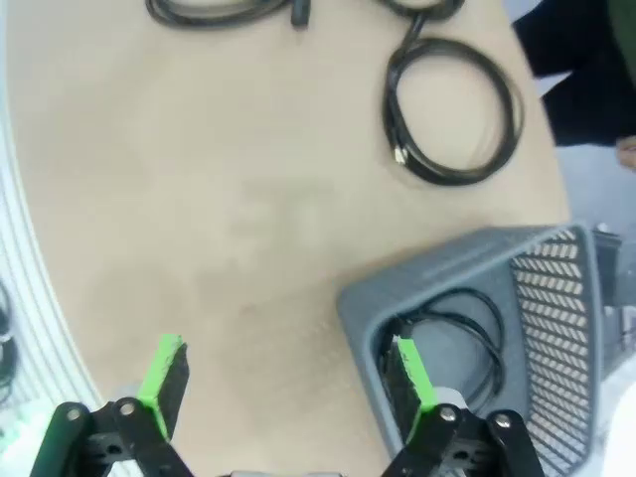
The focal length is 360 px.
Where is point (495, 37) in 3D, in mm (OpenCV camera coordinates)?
(213, -253, 345)

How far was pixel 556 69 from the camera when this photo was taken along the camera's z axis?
24.83 inches

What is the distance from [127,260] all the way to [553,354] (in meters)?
0.453

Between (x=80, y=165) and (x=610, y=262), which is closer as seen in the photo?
(x=80, y=165)

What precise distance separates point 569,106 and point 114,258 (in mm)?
847

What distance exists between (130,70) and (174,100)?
2.40 inches

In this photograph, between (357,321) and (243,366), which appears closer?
(357,321)

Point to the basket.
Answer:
(561, 338)

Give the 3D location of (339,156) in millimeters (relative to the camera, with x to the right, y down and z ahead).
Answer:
(20, -85, 330)

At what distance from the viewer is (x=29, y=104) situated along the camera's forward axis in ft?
0.888

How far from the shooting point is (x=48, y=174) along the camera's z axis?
284 millimetres

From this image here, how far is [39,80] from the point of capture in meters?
0.270

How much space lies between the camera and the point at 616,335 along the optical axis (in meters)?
1.548

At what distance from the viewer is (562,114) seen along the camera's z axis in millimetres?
631

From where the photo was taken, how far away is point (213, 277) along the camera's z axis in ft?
1.053

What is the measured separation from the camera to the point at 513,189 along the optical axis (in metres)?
0.366

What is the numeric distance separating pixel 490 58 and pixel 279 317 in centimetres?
37.2

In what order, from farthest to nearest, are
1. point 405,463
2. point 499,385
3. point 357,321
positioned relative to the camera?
point 499,385
point 357,321
point 405,463
